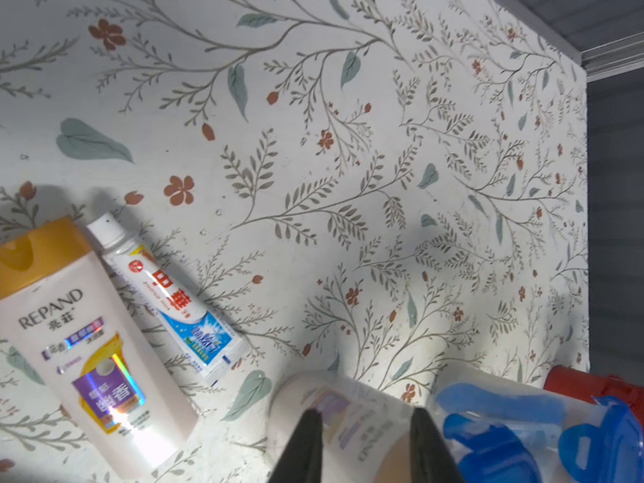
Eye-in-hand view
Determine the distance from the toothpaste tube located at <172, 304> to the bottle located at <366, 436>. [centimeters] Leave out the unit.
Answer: 11.6
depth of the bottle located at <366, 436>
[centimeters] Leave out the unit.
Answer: 18.3
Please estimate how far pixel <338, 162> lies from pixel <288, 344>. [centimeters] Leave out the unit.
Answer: 12.8
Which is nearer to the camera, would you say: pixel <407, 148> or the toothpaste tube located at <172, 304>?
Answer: toothpaste tube located at <172, 304>
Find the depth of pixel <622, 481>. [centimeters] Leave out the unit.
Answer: 23.3
